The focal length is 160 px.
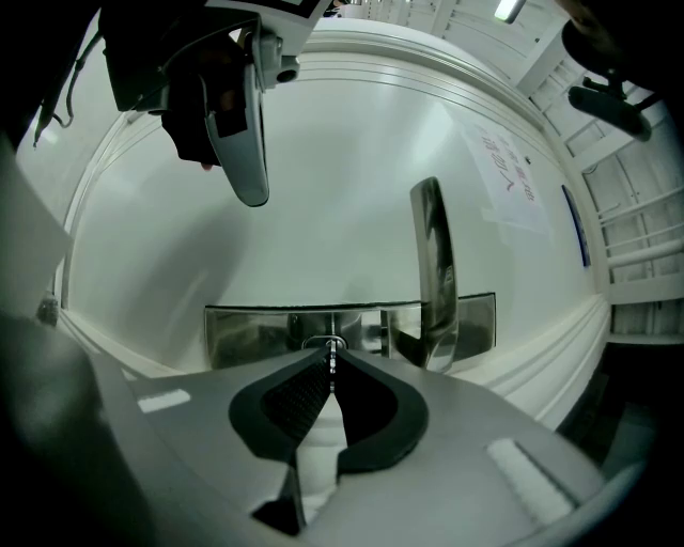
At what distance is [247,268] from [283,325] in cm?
7.0

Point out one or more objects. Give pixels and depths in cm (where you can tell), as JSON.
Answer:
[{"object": "keyhole", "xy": [326, 344]}, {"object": "thin key", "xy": [332, 364]}, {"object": "notice sheet", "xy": [501, 177]}, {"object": "shiny lock plate", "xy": [255, 328], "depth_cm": 13.5}, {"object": "handle", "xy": [432, 267], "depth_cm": 9.1}]

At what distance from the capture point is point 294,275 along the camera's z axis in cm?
15.3

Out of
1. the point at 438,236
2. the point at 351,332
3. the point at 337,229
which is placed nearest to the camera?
the point at 438,236

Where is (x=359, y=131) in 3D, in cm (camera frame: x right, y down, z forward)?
(2.7, -19.6, 18.4)

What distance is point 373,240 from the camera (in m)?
0.161

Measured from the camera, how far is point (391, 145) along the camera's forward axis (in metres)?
0.182

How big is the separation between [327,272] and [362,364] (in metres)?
0.092

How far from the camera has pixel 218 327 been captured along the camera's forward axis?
135 millimetres

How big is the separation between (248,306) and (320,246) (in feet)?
0.309

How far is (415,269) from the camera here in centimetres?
15.8

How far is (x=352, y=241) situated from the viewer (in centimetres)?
16.0

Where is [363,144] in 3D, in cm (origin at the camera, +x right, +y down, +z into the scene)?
(3.1, -16.8, 18.0)

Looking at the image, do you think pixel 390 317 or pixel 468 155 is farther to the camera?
pixel 468 155

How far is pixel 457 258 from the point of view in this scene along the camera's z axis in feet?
0.531

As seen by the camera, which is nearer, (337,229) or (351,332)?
(351,332)

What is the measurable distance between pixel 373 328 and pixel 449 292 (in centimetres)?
7.3

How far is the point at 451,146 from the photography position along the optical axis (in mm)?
188
